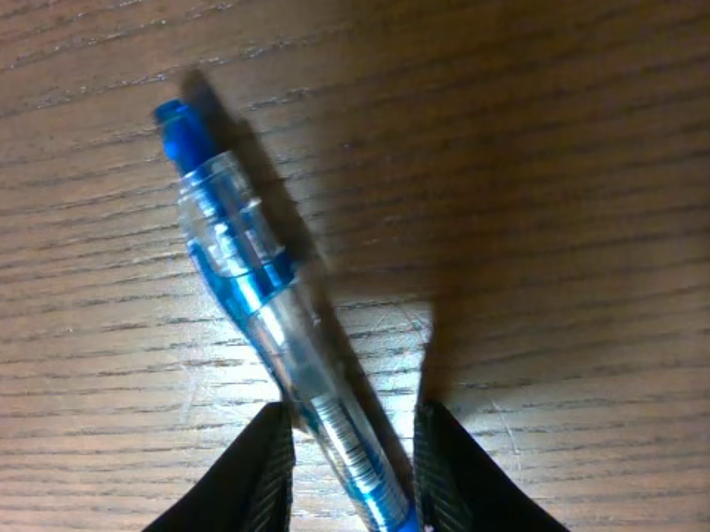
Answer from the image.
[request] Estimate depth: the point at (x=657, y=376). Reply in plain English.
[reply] About 8.5 cm.
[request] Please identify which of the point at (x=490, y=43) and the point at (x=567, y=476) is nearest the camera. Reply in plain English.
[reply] The point at (x=490, y=43) is closest.
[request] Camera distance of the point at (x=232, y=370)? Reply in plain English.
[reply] Roughly 9.8 cm from the viewpoint.
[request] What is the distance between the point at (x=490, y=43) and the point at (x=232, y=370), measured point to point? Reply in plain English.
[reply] They're about 7.5 cm apart.
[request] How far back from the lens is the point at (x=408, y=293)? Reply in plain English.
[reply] It's about 8.5 cm away.
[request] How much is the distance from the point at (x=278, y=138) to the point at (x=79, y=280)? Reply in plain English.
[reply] I get 5.1 cm.
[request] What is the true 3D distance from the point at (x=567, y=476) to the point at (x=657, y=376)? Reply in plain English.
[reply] About 2.8 cm apart.
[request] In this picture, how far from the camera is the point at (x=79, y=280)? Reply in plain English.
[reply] It's 9.4 cm away.
